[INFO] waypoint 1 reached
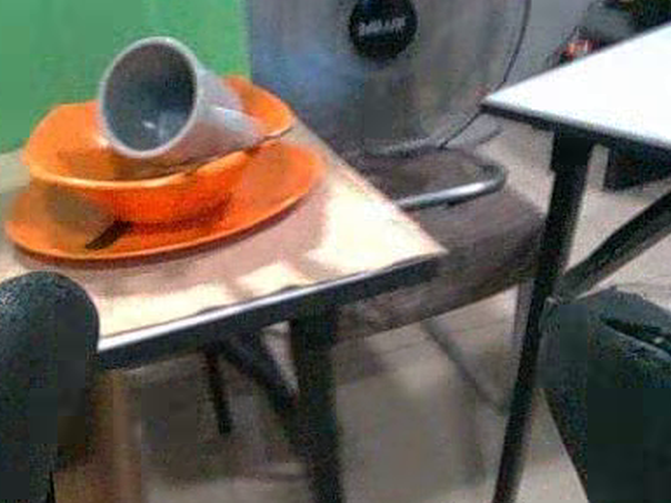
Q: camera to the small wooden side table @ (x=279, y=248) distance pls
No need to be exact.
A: 41 centimeters
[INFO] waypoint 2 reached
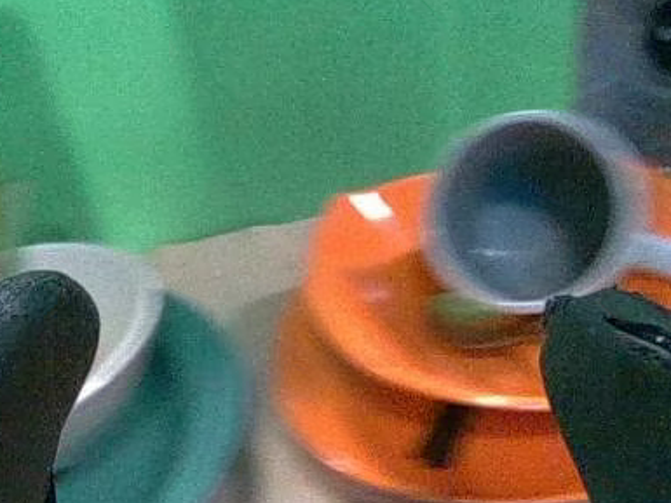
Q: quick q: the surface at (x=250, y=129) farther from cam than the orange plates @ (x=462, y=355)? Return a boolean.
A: true
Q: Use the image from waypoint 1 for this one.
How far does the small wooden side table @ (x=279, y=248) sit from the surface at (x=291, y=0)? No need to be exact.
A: 57 centimeters
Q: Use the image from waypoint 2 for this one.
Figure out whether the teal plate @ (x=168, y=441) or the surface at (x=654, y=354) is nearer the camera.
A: the surface at (x=654, y=354)
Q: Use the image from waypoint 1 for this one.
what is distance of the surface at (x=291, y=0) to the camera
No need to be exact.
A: 88 centimeters
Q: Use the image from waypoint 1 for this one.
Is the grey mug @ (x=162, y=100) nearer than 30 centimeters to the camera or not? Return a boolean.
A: false
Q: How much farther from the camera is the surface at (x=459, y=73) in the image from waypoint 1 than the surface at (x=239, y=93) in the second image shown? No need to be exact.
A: 55 centimeters
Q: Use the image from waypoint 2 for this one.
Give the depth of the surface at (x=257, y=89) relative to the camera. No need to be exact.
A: 44 centimeters
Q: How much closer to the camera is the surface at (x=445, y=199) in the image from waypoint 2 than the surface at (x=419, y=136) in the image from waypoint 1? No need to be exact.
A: 70 centimeters
